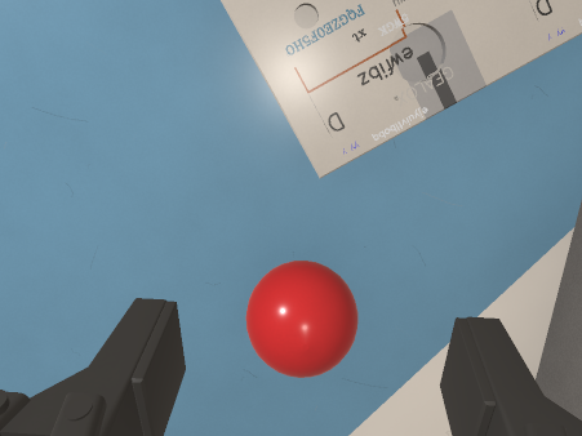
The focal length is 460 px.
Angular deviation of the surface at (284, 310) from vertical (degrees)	51
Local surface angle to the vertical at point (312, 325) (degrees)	69
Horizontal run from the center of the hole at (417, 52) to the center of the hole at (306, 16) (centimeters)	3.8
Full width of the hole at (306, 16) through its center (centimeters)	0.8
